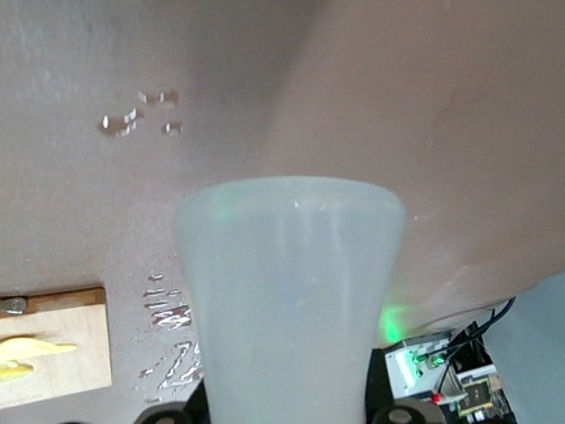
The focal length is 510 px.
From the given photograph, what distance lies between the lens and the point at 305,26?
25.3 cm

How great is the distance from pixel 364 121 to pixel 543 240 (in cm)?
52.8

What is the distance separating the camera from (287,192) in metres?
0.122

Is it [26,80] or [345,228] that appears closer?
[345,228]

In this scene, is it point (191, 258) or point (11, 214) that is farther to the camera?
point (11, 214)

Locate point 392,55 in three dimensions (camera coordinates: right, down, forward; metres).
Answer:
(0.064, -0.092, 0.287)

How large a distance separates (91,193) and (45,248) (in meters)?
0.081

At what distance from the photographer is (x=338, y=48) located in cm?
27.1

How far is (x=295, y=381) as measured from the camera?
12.1 cm

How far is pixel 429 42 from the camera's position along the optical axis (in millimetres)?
283

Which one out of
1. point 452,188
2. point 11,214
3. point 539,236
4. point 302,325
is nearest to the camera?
point 302,325

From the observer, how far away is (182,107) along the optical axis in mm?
288

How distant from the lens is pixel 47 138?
287 millimetres

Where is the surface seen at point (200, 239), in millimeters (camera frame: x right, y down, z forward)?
(-21, 7, 133)

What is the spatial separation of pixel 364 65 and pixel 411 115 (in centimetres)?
7.4

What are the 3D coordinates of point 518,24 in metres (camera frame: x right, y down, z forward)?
(0.141, -0.113, 0.284)

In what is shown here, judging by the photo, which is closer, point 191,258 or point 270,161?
point 191,258

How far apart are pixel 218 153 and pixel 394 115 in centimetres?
12.3

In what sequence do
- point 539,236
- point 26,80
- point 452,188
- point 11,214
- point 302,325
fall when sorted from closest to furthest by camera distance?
point 302,325 < point 26,80 < point 11,214 < point 452,188 < point 539,236

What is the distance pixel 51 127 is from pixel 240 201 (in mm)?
196

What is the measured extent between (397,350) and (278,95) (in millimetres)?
1028

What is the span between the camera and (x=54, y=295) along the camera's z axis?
18.34 inches

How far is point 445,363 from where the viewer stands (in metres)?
1.217
